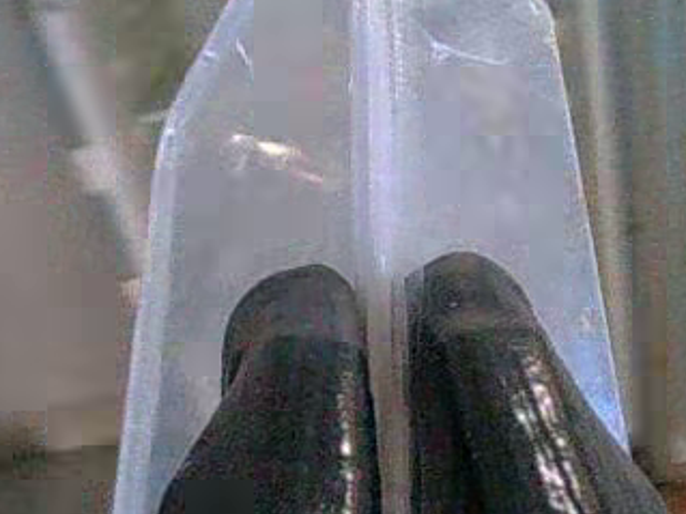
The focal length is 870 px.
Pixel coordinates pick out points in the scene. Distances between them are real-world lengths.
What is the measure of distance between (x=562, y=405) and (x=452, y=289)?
21mm

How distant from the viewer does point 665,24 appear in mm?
588

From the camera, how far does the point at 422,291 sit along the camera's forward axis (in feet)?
0.297

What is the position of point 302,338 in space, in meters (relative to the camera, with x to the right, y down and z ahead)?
(-0.004, 0.007, 0.074)

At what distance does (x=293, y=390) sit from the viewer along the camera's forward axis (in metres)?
0.069

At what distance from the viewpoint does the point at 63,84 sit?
640 millimetres

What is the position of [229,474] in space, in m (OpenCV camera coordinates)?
(-0.008, 0.016, 0.064)

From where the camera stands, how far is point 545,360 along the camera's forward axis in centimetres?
7.3

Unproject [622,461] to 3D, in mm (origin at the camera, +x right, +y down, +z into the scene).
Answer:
(21, 15, 66)

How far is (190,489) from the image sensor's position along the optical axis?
0.064 meters

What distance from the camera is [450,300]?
0.274ft

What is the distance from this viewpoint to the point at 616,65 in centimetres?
65.9

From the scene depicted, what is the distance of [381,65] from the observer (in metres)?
0.108
